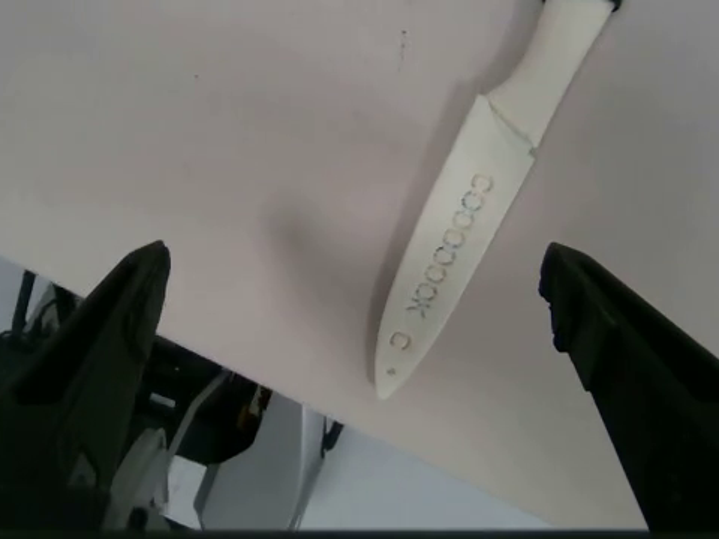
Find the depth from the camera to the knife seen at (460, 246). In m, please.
0.169 m
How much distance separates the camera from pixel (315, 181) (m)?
0.173 m
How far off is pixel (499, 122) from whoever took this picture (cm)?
15.8 cm
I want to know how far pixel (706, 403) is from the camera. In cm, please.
7.8 cm
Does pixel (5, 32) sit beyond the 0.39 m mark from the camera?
no
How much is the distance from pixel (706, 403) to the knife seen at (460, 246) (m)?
0.097 m
